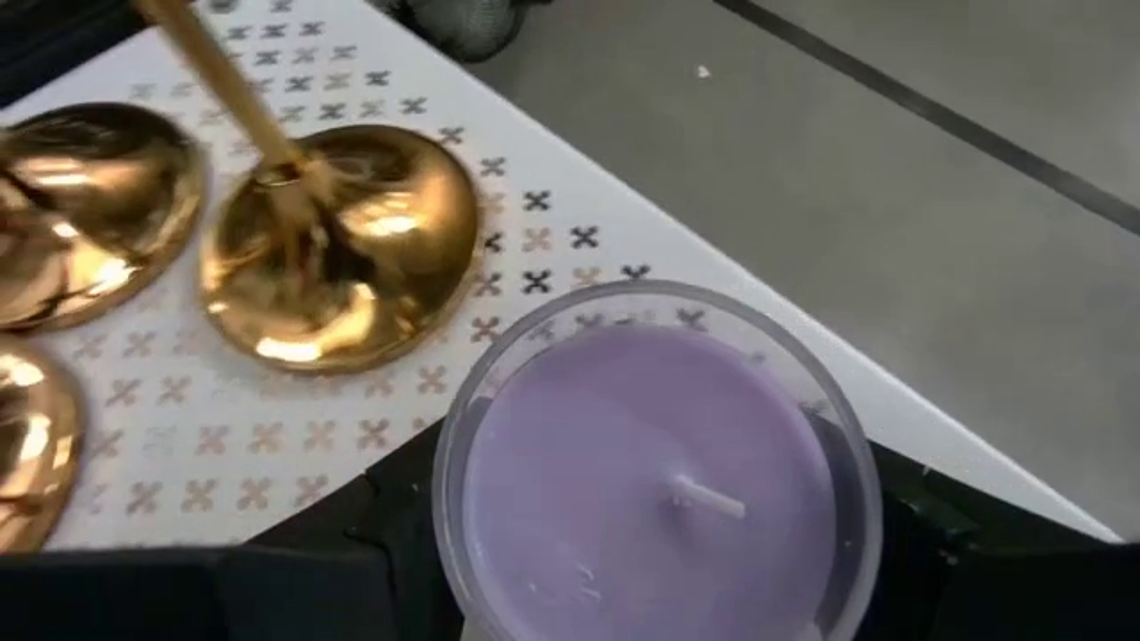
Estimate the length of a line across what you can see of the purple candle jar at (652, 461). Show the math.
Actual size ≈ 5.8 cm
Endpoints: (437, 461), (870, 461)
Apparent size = 870 − 437 = 433 px
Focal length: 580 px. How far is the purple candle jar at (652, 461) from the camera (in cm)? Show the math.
Depth = focal length × actual size ÷ apparent size = 580 × 5.8 ÷ 433 = 7.8 cm
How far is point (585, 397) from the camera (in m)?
0.076
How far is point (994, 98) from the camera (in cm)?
149.1
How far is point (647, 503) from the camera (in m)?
0.071
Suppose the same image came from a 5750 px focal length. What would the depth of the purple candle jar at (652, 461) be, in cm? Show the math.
Depth = focal length × actual size ÷ apparent size = 5750 × 5.8 ÷ 433 = 77.0 cm
